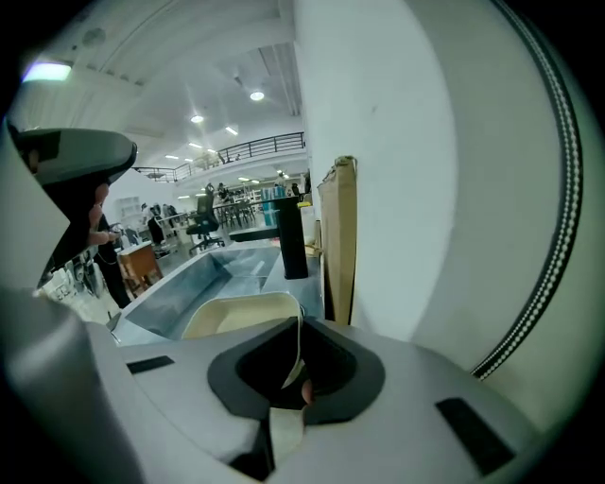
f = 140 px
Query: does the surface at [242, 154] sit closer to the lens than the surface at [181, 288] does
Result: Nope
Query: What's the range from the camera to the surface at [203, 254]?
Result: 540 mm
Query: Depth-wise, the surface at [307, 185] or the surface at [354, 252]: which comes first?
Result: The surface at [354, 252]
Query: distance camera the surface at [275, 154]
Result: 5626 mm
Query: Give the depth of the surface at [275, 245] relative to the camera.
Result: 518 mm
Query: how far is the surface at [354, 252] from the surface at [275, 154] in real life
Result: 6873 mm
